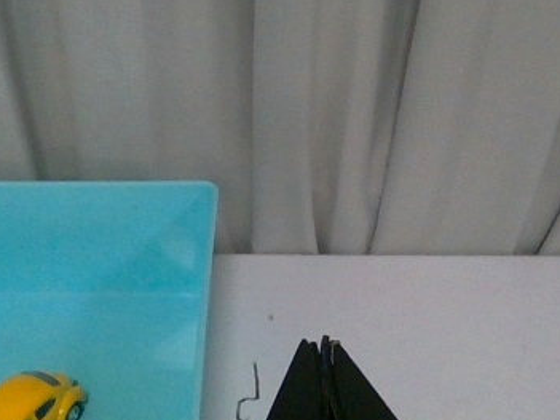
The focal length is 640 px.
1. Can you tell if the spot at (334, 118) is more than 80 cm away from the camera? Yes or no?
No.
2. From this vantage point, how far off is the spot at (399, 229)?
56.0 cm.
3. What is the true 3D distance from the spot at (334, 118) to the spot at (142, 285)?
20.2 cm.
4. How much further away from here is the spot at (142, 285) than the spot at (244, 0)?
7.0 cm.
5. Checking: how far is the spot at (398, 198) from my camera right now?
53.8 cm.
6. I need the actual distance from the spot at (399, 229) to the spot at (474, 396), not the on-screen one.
16.2 cm.
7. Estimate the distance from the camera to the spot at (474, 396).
44.9 cm.
